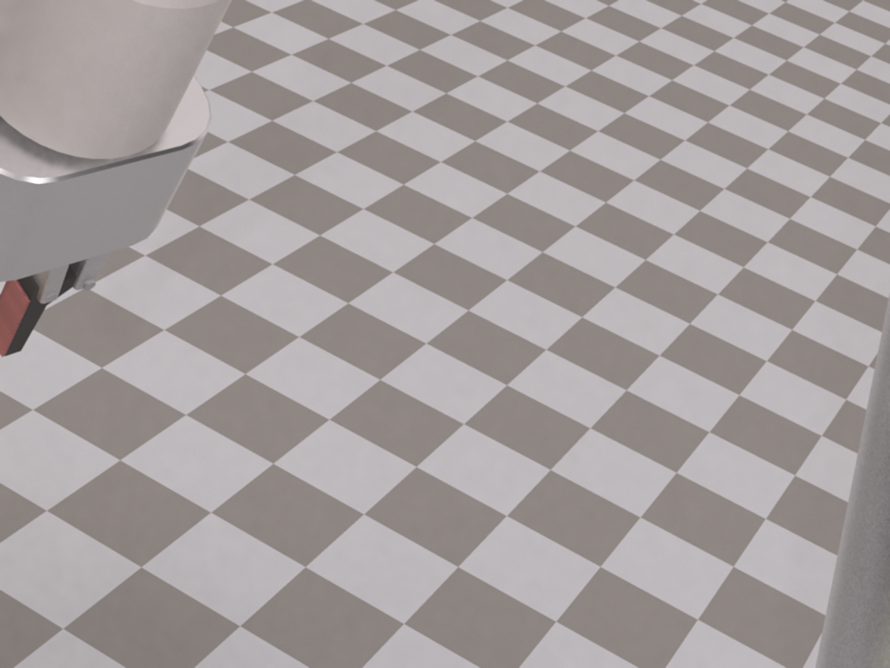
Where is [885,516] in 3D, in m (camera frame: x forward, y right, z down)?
(0.303, 0.080, 0.033)

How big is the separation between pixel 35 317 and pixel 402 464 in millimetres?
256

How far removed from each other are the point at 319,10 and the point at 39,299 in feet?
2.344

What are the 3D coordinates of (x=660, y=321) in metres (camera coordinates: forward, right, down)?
(0.965, 0.125, -0.008)

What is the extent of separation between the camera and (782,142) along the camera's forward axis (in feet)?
4.078

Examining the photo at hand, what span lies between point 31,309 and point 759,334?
20.89 inches

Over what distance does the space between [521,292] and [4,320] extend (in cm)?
42.8

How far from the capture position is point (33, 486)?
0.706m

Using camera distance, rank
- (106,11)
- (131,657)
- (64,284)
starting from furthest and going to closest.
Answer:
1. (131,657)
2. (64,284)
3. (106,11)

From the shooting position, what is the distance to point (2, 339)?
0.576 m

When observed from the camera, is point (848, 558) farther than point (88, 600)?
No

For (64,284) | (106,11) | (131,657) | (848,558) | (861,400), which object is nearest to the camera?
(848,558)

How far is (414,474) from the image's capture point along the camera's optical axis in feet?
2.562

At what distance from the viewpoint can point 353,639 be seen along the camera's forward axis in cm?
67.7

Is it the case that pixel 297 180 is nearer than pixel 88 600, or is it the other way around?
pixel 88 600

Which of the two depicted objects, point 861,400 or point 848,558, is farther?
point 861,400

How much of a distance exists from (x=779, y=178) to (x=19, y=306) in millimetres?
739

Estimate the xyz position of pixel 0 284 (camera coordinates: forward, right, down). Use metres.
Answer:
(0.826, -0.221, -0.024)

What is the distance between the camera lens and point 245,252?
0.912 m

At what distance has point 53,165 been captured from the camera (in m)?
0.452

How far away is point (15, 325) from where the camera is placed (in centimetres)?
56.7

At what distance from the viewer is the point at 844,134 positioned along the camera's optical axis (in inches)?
50.75

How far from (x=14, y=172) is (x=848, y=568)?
0.247 m
